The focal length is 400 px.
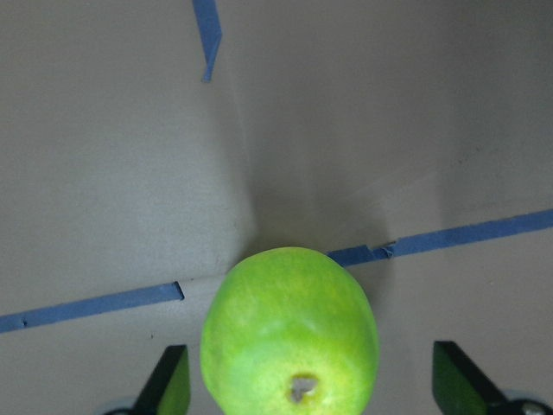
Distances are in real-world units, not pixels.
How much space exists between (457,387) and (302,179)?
4.24 inches

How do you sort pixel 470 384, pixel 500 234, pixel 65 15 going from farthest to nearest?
pixel 500 234 → pixel 65 15 → pixel 470 384

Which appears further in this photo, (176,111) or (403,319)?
(403,319)

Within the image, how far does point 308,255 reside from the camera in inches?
7.06

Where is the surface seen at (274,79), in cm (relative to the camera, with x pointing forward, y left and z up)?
(18.2, 0.1, 5.9)

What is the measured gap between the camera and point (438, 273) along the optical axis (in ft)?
0.676

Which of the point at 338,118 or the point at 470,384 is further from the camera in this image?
the point at 338,118

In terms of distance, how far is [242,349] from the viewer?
152 mm

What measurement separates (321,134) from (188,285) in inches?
4.06

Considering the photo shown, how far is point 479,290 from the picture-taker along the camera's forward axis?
208 millimetres

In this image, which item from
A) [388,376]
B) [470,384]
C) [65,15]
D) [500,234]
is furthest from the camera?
[388,376]

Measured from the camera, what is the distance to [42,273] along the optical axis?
210mm

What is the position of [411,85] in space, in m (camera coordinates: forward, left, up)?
(0.181, -0.061, 0.056)

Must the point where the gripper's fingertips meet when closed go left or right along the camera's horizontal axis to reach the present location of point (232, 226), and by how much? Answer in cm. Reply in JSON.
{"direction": "left", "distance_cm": 3.5}

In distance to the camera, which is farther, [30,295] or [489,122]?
[30,295]

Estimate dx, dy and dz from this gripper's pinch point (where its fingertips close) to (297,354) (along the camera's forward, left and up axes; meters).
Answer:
(-0.011, 0.005, 0.003)

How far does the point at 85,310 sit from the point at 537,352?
246 millimetres

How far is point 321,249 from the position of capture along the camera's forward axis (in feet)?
0.668

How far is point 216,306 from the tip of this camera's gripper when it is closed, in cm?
4.2

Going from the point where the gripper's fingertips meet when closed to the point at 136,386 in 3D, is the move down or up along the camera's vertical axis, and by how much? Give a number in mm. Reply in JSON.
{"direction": "down", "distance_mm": 43}

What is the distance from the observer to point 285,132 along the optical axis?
0.188 metres

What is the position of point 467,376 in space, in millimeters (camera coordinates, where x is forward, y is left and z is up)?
(119, -56, -50)

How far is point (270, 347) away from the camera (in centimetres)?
15.0

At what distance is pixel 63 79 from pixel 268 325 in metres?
0.144

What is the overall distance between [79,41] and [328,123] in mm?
118

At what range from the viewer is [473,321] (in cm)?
21.3

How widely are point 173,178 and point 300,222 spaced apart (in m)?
0.066
